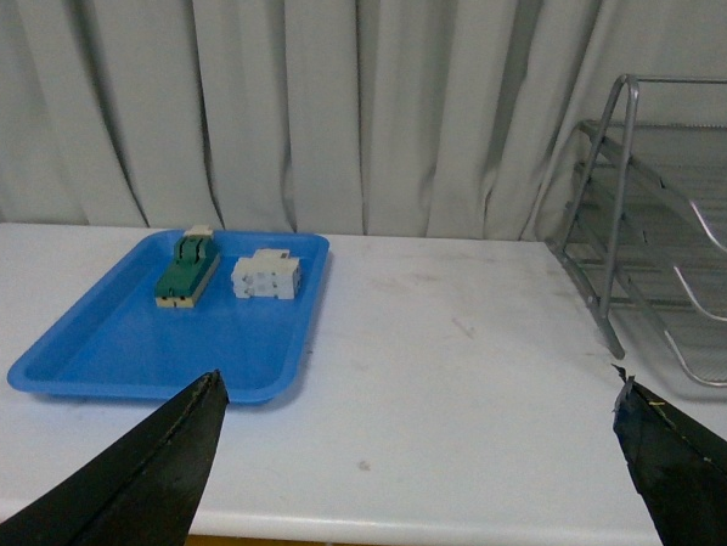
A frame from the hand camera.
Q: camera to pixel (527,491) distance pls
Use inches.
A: That's 14.6 in.
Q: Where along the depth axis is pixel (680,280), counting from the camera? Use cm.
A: Depth: 43.3 cm.
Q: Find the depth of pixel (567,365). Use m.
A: Roughly 0.497 m.
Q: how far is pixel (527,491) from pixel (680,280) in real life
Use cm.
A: I get 23.7 cm.
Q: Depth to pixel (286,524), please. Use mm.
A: 355 mm from the camera.
